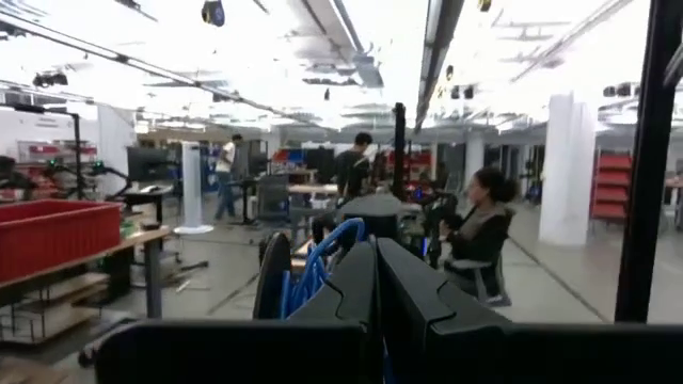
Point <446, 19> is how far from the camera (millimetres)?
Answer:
2284 mm.
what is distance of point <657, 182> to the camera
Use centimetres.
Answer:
55.4 cm.
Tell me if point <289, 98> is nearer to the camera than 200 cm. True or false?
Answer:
False.
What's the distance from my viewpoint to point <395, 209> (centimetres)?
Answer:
32.9 cm.
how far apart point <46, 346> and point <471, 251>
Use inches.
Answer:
98.7 in.
